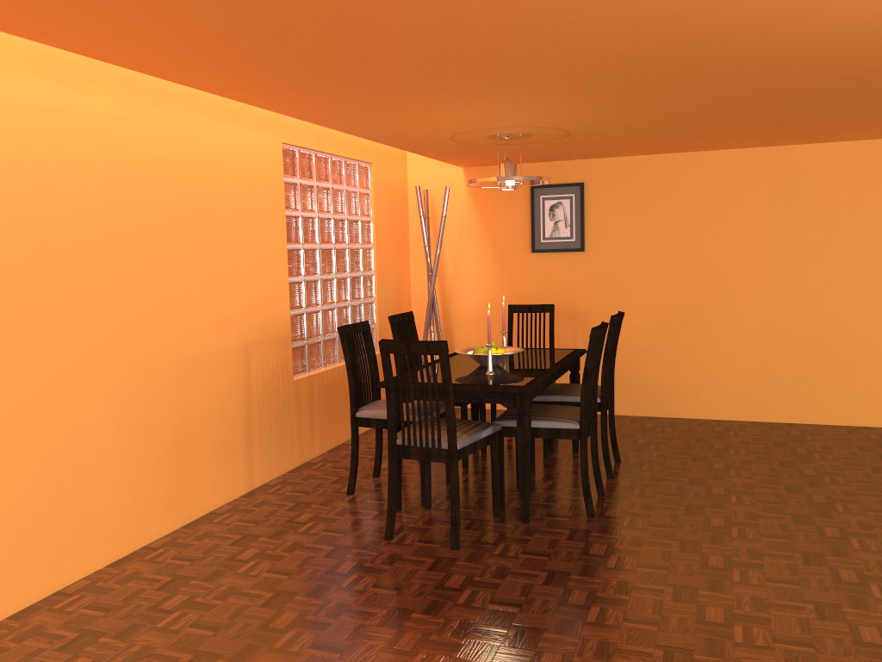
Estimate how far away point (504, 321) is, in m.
3.941
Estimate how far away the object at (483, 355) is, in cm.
371.3
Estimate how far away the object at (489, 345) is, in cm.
342.8
